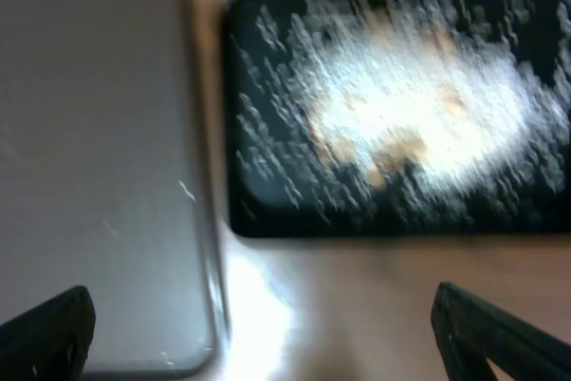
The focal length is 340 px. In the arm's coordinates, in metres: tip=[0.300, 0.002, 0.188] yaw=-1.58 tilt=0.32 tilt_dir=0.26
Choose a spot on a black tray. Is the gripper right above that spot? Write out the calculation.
Black tray: pixel (281, 206)
Spot straight below the gripper: (277, 201)
Gap right in the image ~ 0.003 m
Gap up in the image ~ -0.005 m
Image right, in the arm's axes = (cos(yaw), sin(yaw)) = (cos(-1.58), sin(-1.58)) = (-0.009, -1.000)
Image up, in the arm's axes = (-sin(yaw), cos(yaw)) = (1.000, -0.009)
Move = gap right * image right + gap up * image up = 0.003 * (-0.009, -1.000) + (-0.005) * (1.000, -0.009) = (-0.005, -0.003) m
New position = tip + move = (0.300, 0.002) + (-0.005, -0.003) = (0.295, -0.001) m
Distance to move = sqrt((-0.005)**2 + (-0.003)**2) = 0.006 m
Lined up (within 0.02 m)? 0.006 < 0.02, so yes
